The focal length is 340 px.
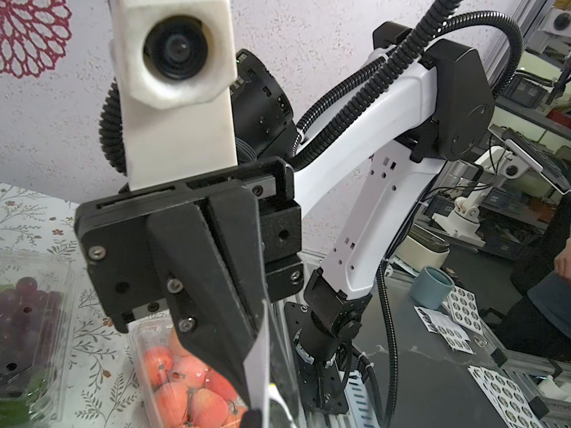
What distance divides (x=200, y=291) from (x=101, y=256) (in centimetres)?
4.5

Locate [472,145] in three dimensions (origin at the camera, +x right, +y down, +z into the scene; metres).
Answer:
(0.182, -0.061, 0.342)

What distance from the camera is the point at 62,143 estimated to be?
645mm

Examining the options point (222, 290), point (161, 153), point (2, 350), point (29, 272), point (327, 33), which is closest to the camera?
point (222, 290)

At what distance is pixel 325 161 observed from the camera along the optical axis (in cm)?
27.9

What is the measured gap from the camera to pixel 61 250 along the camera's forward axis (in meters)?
0.523

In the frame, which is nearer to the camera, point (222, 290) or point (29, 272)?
point (222, 290)

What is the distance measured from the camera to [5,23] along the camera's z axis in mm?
555

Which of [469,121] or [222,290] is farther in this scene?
[469,121]

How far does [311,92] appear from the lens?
66.8cm

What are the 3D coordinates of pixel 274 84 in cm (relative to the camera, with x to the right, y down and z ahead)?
(-0.8, -7.6, 22.0)

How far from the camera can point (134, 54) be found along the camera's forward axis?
0.099m

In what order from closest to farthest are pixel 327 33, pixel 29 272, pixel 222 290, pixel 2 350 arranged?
pixel 222 290, pixel 2 350, pixel 29 272, pixel 327 33

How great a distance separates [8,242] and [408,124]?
0.572 meters

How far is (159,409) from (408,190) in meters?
0.334

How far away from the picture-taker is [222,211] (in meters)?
0.128

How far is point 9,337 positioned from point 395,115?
0.398m

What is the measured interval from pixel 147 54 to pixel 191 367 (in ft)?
1.116

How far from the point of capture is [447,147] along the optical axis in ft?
1.080

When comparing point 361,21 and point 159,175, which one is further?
point 361,21

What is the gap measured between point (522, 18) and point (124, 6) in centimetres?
77.2

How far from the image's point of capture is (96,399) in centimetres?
36.0

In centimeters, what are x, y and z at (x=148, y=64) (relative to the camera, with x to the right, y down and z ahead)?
(-4.2, -4.2, 10.4)
